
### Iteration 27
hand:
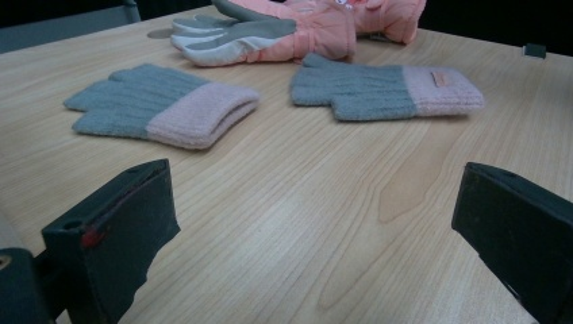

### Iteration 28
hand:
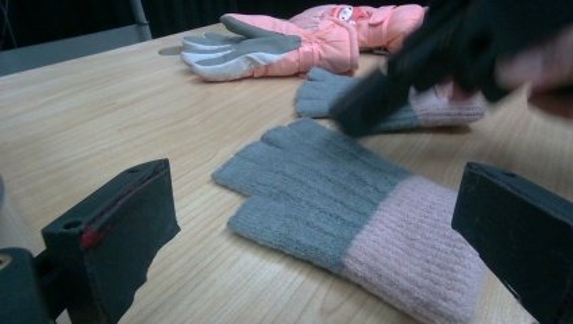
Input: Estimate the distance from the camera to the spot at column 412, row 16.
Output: approximately 0.366m
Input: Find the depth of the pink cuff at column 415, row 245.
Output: approximately 0.136m
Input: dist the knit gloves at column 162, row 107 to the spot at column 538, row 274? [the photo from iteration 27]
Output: approximately 0.239m
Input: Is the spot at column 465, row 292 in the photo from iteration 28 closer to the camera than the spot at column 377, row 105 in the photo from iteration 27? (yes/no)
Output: yes
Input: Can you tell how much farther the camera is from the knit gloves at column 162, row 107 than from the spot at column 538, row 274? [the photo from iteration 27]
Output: approximately 0.169m
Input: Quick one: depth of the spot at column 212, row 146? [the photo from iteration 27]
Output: approximately 0.212m
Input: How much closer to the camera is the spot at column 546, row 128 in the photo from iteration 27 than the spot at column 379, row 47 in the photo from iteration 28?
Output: 0.161m
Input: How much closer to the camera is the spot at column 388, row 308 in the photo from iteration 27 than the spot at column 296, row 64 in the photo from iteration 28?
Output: 0.202m
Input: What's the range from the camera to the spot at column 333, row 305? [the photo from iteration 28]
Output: approximately 0.129m
